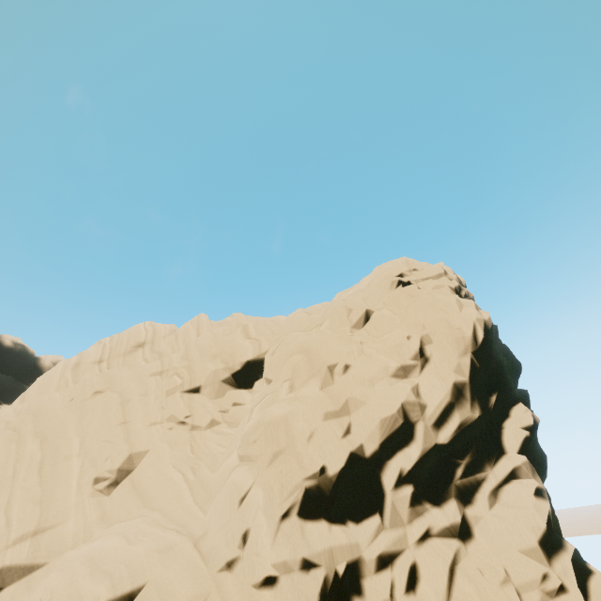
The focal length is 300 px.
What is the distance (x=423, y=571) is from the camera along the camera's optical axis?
9.13m

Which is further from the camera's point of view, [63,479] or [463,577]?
[63,479]

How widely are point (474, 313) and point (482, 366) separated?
7.65 feet

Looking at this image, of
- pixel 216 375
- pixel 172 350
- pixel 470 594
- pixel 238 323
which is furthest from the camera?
pixel 172 350

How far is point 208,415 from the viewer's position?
16.6m

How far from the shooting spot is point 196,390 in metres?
18.4

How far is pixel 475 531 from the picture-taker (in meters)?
10.0

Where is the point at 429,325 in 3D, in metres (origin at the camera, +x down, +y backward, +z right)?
(1.14, -13.82, 5.94)

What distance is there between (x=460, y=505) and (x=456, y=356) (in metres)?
5.23

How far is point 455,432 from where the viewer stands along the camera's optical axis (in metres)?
11.0

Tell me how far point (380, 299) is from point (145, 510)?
1436 cm

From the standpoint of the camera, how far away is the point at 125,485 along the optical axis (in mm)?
13602

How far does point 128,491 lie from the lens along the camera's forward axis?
43.3ft

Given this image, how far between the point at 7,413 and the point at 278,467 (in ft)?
64.2

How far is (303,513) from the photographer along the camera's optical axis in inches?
378

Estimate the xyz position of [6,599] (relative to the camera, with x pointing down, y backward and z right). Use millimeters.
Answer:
(9316, -9359, -9169)

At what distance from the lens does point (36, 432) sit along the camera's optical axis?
15531 millimetres

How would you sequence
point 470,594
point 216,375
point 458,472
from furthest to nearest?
point 216,375, point 458,472, point 470,594

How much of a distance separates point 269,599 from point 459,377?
9526 millimetres

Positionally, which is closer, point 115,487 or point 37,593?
point 37,593

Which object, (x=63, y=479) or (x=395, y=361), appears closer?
(x=395, y=361)

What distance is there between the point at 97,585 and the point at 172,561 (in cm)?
188

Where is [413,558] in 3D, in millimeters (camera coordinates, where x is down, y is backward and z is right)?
(7982, -9305, 3504)
